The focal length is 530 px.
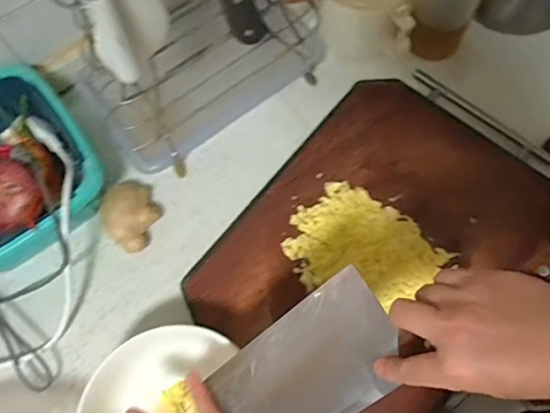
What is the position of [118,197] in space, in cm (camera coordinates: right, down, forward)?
(-17.4, -0.9, 59.8)

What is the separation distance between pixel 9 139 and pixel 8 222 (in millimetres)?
110

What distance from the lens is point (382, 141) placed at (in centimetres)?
62.4

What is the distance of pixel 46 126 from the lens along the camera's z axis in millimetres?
645

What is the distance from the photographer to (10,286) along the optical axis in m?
0.621

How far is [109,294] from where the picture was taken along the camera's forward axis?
60.6 cm

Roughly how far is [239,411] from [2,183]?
1.250 ft

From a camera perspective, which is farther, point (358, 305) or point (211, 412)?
point (211, 412)

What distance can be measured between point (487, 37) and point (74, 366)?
0.646 meters

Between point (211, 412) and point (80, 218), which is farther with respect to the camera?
point (80, 218)

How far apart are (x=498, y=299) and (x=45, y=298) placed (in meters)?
0.507

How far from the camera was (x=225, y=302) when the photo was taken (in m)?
0.569

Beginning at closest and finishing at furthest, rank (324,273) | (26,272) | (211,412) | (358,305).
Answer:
(358,305) → (211,412) → (324,273) → (26,272)

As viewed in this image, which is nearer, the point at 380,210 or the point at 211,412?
the point at 211,412

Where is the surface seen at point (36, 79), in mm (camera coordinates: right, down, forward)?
(-266, -142, 612)

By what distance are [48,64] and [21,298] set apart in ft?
0.929

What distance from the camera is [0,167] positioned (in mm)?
617

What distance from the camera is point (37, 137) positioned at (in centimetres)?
63.9

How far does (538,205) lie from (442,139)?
0.436 feet

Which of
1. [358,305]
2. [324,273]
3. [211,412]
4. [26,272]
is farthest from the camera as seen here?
[26,272]

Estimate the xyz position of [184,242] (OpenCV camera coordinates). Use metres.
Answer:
(-0.103, 0.042, 0.609)

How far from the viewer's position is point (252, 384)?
16.62 inches

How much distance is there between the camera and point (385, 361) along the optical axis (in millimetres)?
357
